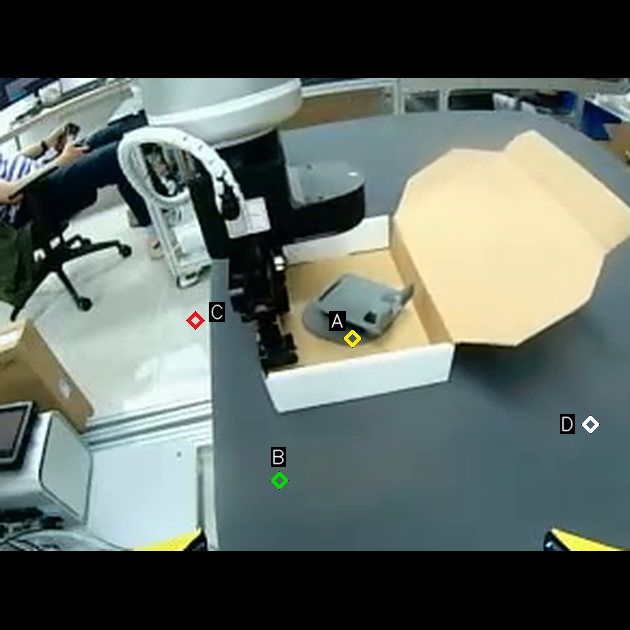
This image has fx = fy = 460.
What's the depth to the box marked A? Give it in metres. 0.40
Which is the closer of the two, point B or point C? point B
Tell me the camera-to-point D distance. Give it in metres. 0.30
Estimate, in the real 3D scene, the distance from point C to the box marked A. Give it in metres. 1.33
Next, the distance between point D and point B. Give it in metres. 0.24
